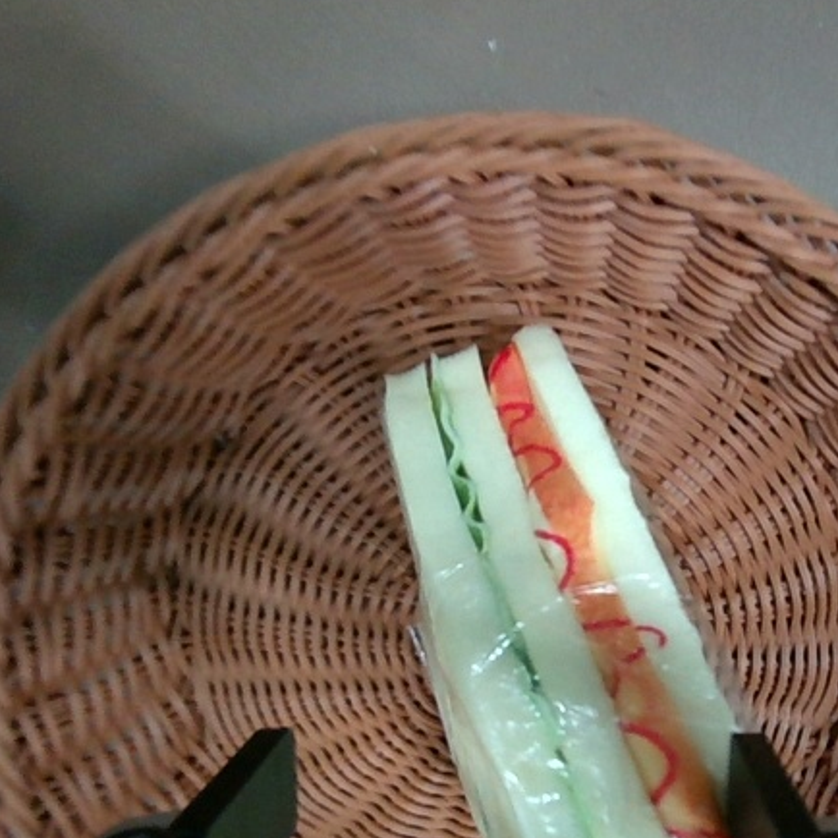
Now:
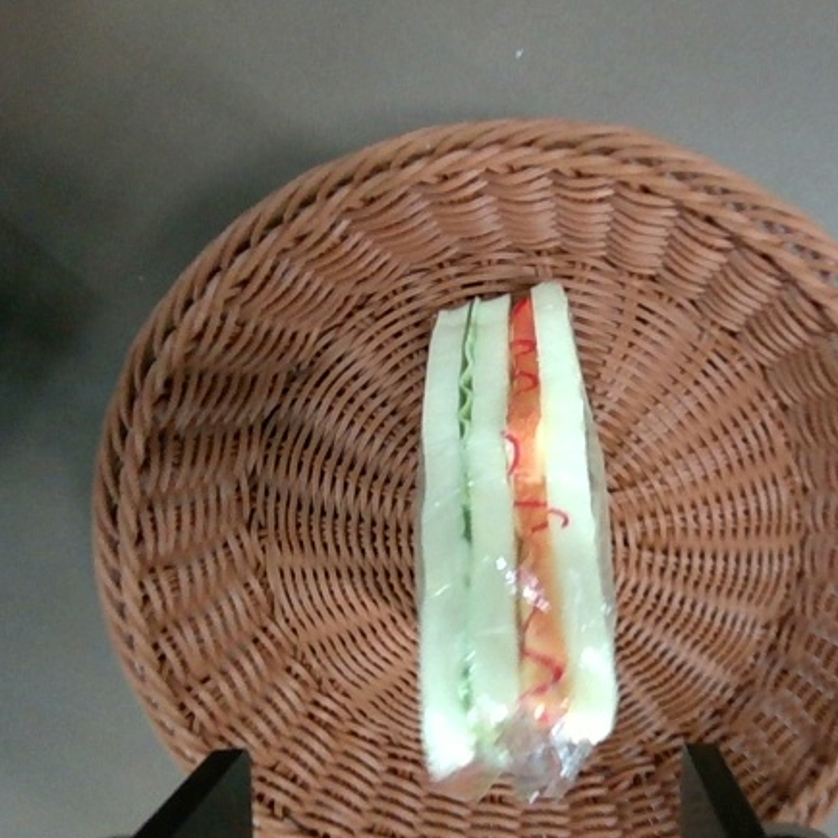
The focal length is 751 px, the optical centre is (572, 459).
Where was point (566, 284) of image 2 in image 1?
[557, 325]
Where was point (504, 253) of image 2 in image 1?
[479, 288]
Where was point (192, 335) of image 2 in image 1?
[69, 402]
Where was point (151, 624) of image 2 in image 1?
[29, 774]
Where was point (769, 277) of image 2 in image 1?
[817, 308]
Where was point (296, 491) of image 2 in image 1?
[227, 587]
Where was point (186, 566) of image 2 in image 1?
[81, 692]
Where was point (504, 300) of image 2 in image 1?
[475, 353]
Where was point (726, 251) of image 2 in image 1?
[761, 278]
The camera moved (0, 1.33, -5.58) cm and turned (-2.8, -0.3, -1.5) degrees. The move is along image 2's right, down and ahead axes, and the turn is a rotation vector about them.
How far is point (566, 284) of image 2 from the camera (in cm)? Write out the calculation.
Match in image 1: (557, 325)
Lens distortion: small
With the camera's turn undone = (557, 325) rotated by (2.8, 0.3, 1.5) degrees = (565, 286)
Disparity in y = 286 - 284 = 2 px, too small to triangulate
Depth ≈ 27.3 cm
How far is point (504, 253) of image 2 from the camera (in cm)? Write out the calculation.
Match in image 1: (479, 288)
Lens distortion: small
With the camera's turn undone = (479, 288) rotated by (2.8, 0.3, 1.5) degrees = (487, 247)
Disparity in x = 487 - 504 = -17 px
Pixels from centre = 487 - 572 = -85 px
Depth = (focal length * move right - pixels from centre * move ahead) / disparity = (751 * 0 - (-85) * (-5.58)) / (-17) = (0 - 474.3) / (-17) = -474.3 / (-17) = 27.9 cm
